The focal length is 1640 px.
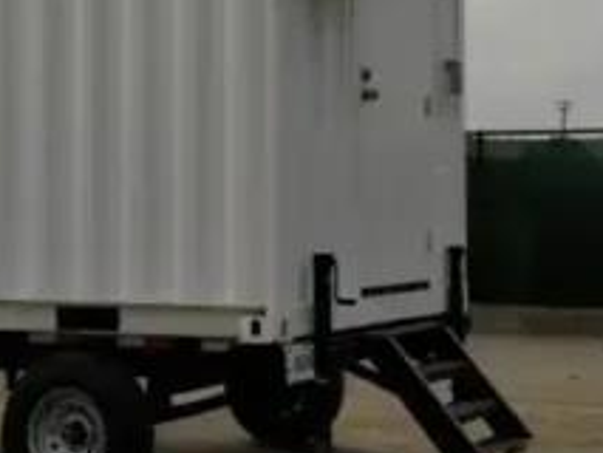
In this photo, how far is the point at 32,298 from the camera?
9012mm

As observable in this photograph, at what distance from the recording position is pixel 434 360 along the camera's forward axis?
9.80 metres

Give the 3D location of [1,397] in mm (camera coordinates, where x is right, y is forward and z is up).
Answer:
(-2526, 13923, -1439)

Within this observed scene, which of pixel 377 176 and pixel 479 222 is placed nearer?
pixel 377 176

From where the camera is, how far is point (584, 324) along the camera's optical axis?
1797cm

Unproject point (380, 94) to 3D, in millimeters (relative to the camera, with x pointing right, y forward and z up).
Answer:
(455, 9421, 756)

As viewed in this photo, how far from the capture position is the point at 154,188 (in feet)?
28.4

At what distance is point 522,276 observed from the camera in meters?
18.7

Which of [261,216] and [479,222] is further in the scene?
[479,222]

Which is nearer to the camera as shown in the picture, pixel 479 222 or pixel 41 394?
pixel 41 394

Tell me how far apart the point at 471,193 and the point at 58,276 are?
35.8ft

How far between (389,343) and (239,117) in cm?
160

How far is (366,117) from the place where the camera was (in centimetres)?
927

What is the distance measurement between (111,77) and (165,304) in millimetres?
1256

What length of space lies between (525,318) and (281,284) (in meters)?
10.4

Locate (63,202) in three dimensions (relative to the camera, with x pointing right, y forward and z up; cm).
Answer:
(-129, 895, 13)

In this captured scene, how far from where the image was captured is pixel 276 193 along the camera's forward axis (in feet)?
27.1

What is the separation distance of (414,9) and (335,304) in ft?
6.99

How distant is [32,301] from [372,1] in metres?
2.54

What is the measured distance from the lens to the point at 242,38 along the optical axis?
330 inches

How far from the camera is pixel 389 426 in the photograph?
467 inches
